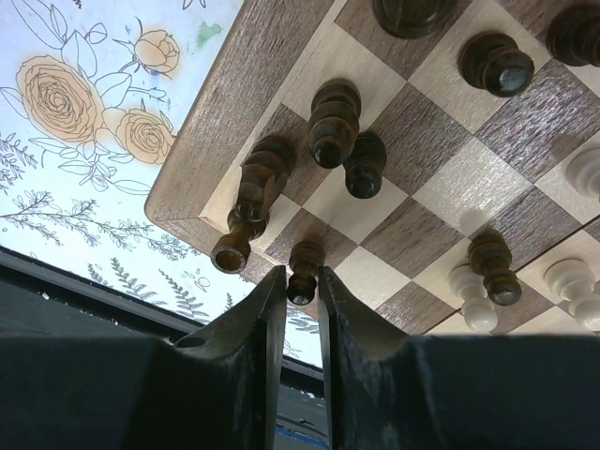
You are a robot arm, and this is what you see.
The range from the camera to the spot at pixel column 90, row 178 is 18.8 cm.
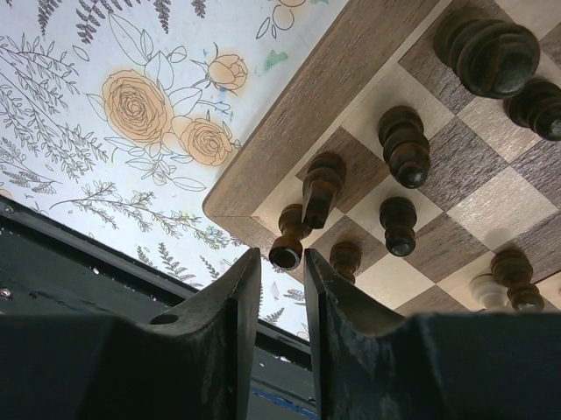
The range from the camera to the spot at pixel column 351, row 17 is 11.7 cm.
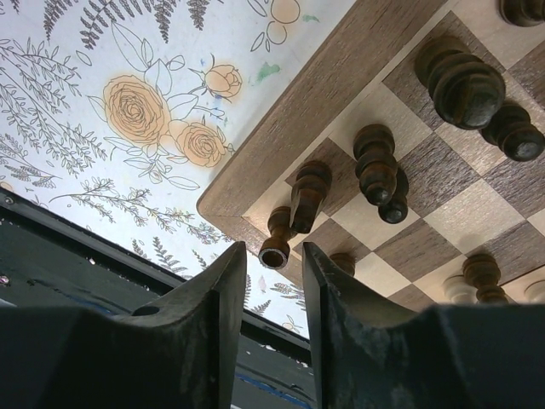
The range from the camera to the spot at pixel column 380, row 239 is 16.8 cm.
